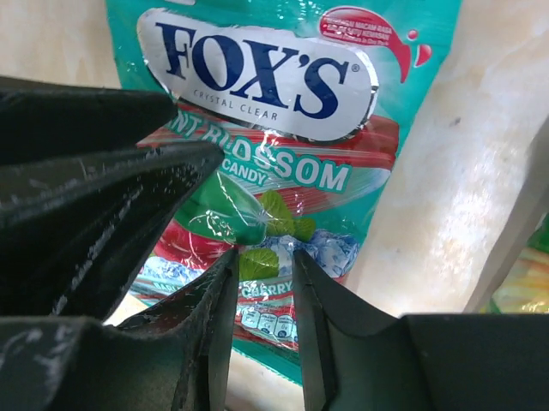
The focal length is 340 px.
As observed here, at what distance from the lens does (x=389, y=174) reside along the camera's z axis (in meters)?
0.127

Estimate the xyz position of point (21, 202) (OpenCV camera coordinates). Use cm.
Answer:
(-5.8, -0.1, 7.6)

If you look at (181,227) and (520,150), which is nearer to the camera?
(520,150)

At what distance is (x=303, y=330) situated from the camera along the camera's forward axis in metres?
0.106

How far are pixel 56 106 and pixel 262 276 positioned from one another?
0.098m

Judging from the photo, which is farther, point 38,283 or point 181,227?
point 181,227

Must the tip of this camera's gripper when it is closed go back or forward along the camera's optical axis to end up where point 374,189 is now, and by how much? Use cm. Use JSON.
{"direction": "back", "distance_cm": 2.1}

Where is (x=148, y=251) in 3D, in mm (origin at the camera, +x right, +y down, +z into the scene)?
(-48, 16, 127)

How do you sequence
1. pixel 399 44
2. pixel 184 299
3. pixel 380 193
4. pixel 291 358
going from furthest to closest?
pixel 291 358, pixel 380 193, pixel 399 44, pixel 184 299

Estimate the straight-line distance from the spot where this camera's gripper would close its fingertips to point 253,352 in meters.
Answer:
0.050

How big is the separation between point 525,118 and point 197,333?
0.416 feet

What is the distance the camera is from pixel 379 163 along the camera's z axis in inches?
4.86

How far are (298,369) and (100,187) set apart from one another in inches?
4.70

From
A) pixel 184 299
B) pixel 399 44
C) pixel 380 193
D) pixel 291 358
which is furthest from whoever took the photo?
pixel 291 358

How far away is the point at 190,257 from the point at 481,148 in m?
0.126

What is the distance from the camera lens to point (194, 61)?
4.85 inches

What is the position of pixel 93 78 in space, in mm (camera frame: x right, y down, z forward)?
(-91, -66, 169)

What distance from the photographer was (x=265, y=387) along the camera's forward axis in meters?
0.205

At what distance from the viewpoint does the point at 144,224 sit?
12.0 centimetres

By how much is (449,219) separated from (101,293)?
13.5cm

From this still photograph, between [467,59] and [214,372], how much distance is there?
128 millimetres

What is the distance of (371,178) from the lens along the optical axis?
0.126 metres

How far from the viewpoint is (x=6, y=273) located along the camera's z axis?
88 mm

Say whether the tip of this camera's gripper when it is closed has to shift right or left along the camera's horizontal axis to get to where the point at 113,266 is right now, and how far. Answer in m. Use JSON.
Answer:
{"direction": "left", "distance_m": 0.053}

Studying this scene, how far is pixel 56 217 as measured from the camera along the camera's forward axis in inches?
3.34

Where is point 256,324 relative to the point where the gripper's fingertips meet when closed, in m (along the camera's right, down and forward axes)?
(-0.004, 0.033, 0.004)

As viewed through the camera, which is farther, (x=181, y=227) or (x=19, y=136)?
(x=181, y=227)
